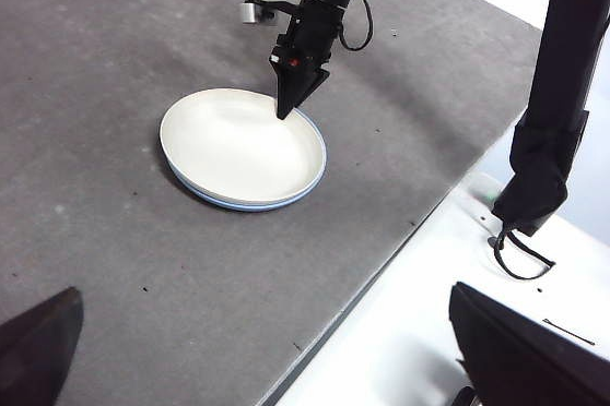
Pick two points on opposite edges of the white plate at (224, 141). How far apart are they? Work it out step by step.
True size ≈ 20.4 cm
Edge pixels: (161, 127), (323, 168)
Size in pixels = sqrt((323 - 161)^2 + (168 - 127)^2) = 167 px
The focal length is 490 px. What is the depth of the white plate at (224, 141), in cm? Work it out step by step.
Depth = focal length * true size / size in pixels = 490 * 20.4 / 167 = 59.9 cm
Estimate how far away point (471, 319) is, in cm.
10.8
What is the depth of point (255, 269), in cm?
52.7
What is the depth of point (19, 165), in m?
0.57
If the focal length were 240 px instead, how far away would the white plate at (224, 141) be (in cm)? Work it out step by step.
Depth = focal length * true size / size in pixels = 240 * 20.4 / 167 = 29.3 cm
